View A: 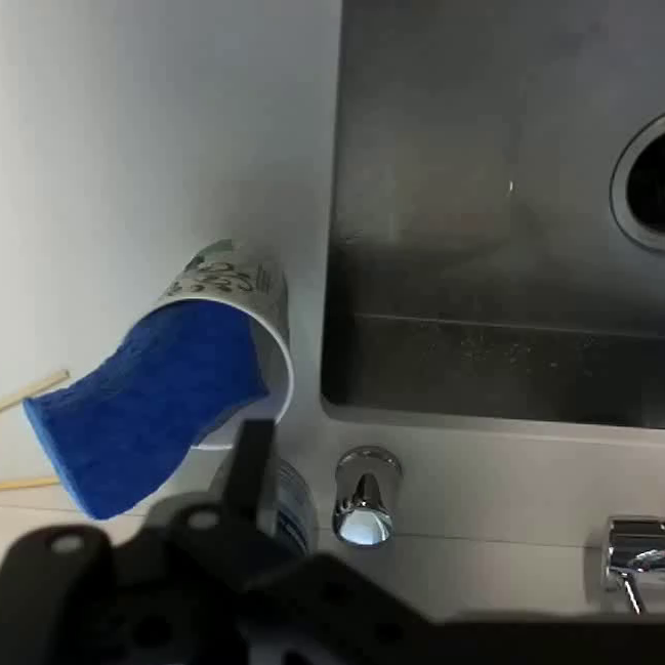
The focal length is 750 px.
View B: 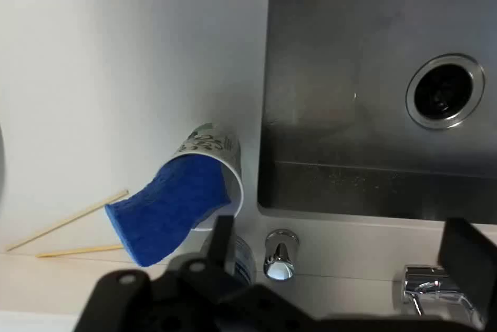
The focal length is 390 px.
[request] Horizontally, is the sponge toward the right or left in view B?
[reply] Left.
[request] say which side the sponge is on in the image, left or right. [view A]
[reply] Left.
